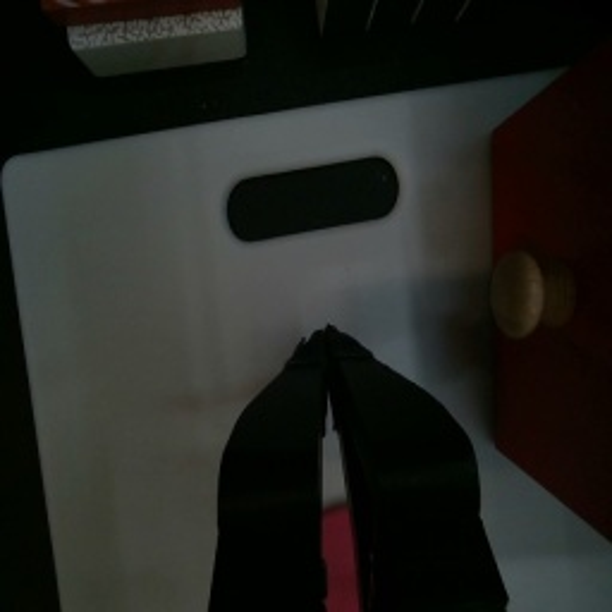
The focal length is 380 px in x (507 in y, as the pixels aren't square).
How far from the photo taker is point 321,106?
0.182m

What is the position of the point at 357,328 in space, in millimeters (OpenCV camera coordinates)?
(27, 8, 185)

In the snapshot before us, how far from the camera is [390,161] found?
0.604 ft

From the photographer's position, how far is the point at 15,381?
0.185 metres

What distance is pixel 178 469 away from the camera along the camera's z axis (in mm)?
184

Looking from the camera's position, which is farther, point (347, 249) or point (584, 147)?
point (347, 249)

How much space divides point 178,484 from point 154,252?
8.6cm

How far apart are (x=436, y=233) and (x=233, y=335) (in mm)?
108

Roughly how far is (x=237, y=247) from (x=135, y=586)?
136 millimetres

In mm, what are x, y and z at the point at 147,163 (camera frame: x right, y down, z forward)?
(-76, -52, 180)

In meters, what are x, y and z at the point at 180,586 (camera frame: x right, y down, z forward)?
(-0.062, 0.105, 0.185)

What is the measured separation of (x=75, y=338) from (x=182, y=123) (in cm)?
9.4

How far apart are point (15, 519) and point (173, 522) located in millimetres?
81

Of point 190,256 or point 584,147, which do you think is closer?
point 584,147

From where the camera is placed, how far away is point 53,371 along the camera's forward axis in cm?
18.1

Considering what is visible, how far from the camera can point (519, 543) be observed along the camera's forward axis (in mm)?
192

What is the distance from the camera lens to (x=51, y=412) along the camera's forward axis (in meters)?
0.182

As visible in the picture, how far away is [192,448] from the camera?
18.4 cm

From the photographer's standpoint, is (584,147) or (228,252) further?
(228,252)

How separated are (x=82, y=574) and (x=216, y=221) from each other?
147mm

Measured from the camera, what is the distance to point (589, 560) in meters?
0.193
